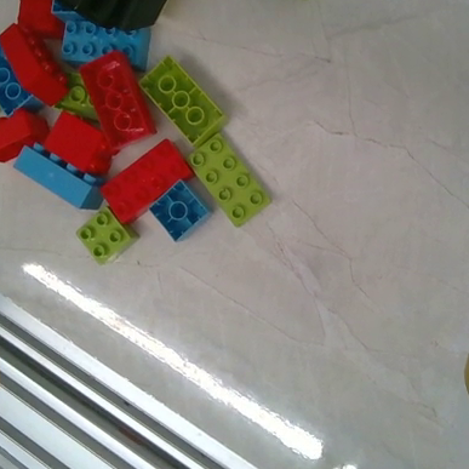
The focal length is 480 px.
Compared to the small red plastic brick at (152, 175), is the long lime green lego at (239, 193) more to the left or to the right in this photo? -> right
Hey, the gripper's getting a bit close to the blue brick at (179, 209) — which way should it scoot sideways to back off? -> right
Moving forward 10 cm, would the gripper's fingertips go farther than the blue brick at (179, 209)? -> No
